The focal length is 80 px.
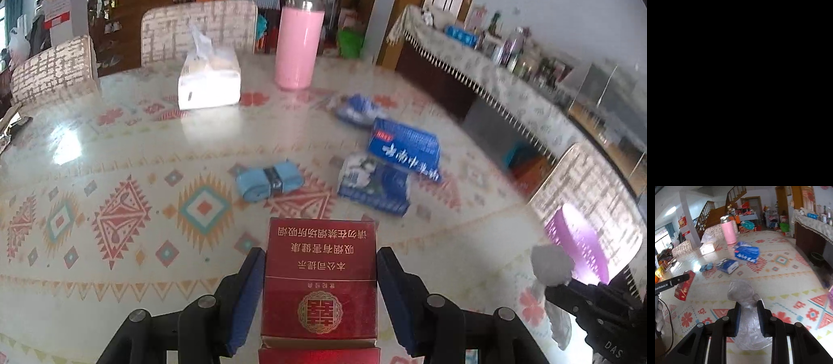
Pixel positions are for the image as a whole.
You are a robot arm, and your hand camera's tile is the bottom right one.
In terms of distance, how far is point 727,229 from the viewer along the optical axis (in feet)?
1.400

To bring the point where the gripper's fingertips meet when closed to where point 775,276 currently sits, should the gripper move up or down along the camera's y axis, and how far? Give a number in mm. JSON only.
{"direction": "up", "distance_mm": 40}

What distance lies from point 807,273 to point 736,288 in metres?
0.229

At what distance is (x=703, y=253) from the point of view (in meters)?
0.479

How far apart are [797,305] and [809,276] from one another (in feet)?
0.365

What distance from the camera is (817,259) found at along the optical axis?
0.937 m

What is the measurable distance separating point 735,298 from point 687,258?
66.0 centimetres

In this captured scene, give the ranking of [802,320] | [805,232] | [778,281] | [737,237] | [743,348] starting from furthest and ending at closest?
[805,232] > [737,237] > [778,281] > [802,320] > [743,348]

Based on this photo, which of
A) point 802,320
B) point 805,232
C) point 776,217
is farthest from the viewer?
point 776,217

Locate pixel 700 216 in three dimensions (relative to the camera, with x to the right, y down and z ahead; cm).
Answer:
(-198.1, -265.1, 272.3)

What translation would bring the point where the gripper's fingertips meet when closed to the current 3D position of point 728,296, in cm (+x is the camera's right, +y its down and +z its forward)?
(-3.0, -1.4, -0.6)

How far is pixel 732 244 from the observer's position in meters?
0.491

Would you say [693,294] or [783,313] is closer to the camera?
[783,313]

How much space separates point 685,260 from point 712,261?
36.7 centimetres

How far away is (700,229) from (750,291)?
3942 millimetres

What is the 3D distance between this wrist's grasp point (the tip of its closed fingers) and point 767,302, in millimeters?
72

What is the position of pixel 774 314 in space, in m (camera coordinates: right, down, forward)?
(0.064, 0.082, 0.155)

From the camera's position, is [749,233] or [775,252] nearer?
[775,252]

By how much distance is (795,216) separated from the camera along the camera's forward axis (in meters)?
1.045

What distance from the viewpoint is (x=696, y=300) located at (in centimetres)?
22.9

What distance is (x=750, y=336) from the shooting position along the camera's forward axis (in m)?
0.096

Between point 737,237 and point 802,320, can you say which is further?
point 737,237

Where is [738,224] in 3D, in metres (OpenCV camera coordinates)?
(-0.183, -1.631, 2.371)

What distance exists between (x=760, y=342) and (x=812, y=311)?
136 millimetres

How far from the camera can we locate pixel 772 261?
0.284m

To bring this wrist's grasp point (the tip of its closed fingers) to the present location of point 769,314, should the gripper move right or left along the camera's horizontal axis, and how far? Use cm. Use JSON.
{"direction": "right", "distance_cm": 2.0}

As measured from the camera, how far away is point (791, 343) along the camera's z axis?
46mm
